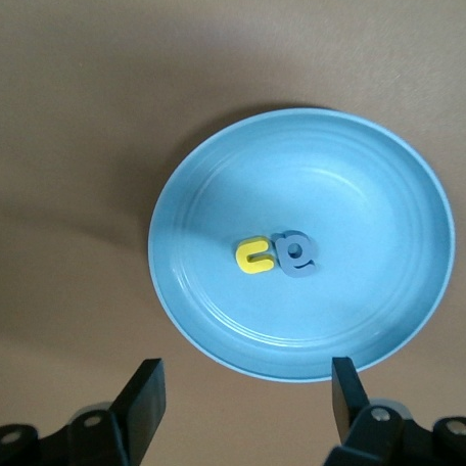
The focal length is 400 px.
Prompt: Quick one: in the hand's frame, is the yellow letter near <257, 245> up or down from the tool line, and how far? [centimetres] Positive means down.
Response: -3.5

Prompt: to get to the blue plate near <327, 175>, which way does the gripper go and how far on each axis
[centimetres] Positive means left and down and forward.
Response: -4.6, -8.2, +10.0

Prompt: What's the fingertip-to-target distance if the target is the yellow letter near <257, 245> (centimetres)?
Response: 11.4

